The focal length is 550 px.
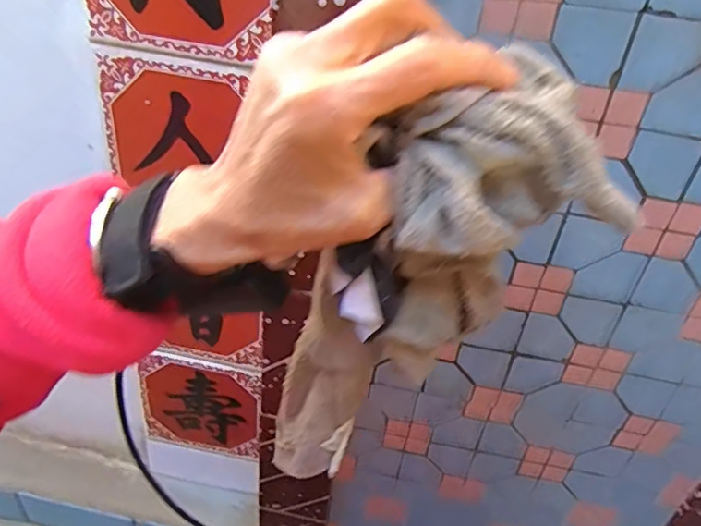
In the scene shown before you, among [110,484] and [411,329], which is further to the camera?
[110,484]

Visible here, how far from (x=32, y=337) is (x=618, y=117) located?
31.7cm

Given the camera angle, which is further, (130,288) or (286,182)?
(130,288)

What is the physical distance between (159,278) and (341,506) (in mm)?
408

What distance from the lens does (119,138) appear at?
1.443 feet

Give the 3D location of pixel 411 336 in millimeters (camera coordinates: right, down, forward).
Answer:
(29, 34, 262)

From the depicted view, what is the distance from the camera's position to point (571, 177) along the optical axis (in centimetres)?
20.1

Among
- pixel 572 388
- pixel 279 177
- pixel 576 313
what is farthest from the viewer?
pixel 572 388

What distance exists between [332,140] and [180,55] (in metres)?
0.256

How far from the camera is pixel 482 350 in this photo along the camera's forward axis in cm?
42.5

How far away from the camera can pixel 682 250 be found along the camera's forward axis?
0.351 metres

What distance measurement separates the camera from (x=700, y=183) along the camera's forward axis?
1.068ft

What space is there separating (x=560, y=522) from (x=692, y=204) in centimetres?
34.4

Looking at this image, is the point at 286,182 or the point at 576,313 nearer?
the point at 286,182

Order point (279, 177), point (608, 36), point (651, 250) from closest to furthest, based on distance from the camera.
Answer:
1. point (279, 177)
2. point (608, 36)
3. point (651, 250)

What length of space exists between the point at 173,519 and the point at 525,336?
1.576ft

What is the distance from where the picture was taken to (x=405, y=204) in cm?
21.3

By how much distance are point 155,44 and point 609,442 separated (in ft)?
1.534

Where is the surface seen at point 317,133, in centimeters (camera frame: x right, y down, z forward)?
(-1.1, -4.4, 19.0)

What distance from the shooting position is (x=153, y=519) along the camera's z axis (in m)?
0.645

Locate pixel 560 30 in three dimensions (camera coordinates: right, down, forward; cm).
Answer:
(11.1, -12.4, 29.4)

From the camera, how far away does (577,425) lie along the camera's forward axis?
45.2 centimetres

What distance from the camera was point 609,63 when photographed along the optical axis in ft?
0.978
